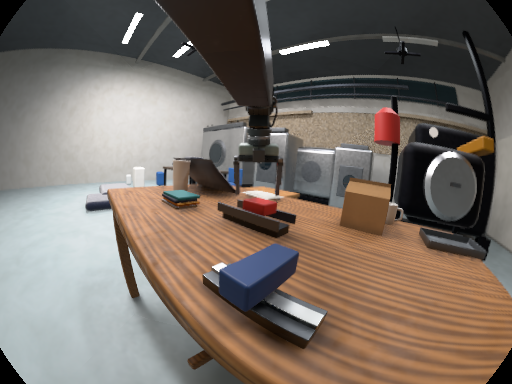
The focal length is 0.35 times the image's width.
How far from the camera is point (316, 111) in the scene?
6.306 meters

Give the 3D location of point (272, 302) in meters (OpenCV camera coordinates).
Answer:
(0.020, 0.136, 0.194)

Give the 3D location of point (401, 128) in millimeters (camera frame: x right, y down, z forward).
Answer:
(4860, -2121, 4393)

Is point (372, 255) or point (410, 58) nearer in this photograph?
point (372, 255)

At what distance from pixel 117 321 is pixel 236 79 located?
4.427 ft

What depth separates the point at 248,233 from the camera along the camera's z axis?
489 mm

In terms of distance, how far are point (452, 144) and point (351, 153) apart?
277.9 cm

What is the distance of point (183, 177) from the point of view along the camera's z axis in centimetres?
94.9

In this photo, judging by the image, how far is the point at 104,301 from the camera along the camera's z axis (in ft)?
2.550

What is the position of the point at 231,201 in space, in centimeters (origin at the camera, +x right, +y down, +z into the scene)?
(-11.8, 4.6, 86.7)

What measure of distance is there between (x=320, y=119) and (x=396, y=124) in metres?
5.605

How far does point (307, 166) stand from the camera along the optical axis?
515.9 cm

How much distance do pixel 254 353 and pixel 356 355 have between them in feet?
0.384

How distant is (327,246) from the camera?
1.417ft

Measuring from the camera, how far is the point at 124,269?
0.877 m

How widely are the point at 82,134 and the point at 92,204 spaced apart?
4.568m

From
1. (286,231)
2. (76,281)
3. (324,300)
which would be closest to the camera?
(324,300)

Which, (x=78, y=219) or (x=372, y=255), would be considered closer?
(x=372, y=255)

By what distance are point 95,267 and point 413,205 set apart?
278.9cm

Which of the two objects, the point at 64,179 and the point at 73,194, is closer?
the point at 73,194

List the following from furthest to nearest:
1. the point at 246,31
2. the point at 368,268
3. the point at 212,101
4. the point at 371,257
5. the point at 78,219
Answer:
the point at 212,101
the point at 78,219
the point at 371,257
the point at 368,268
the point at 246,31

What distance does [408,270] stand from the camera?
283 millimetres

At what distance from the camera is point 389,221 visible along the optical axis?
63.4 centimetres
